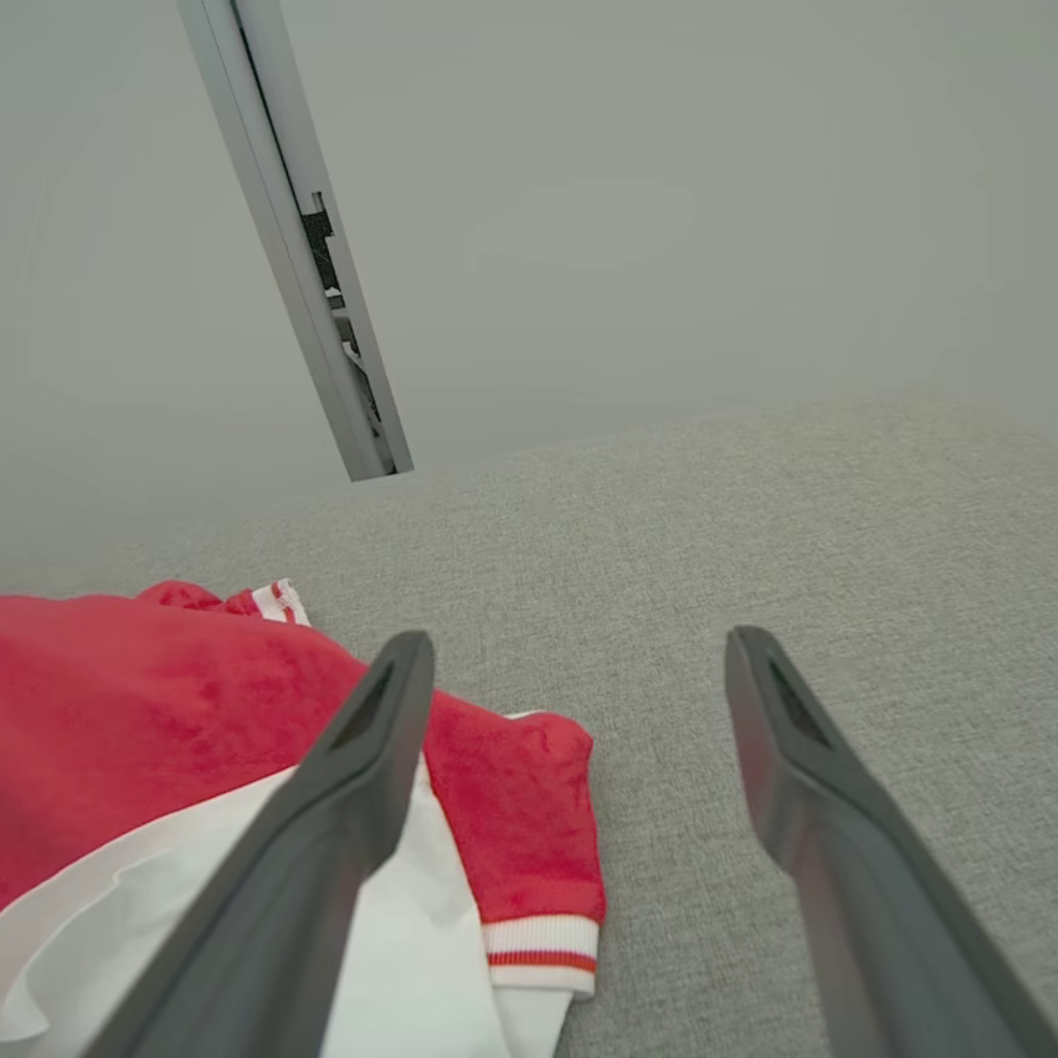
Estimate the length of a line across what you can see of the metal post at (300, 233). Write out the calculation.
Actual size ≈ 6.9 cm
Opposite edges: (263, 244), (342, 221)
Size in pixels = √((342 - 263)² + (244 - 221)²) = 82 px
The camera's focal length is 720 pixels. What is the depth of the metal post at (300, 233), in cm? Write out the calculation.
Distance from the camera = focal length × actual size / size in pixels = 720 × 6.9 / 82 = 60.6 cm
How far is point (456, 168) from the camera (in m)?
0.607
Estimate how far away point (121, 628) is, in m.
0.226
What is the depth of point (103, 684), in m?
0.209
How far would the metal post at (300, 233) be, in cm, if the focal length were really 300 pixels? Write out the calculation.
Distance from the camera = focal length × actual size / size in pixels = 300 × 6.9 / 82 = 25.2 cm
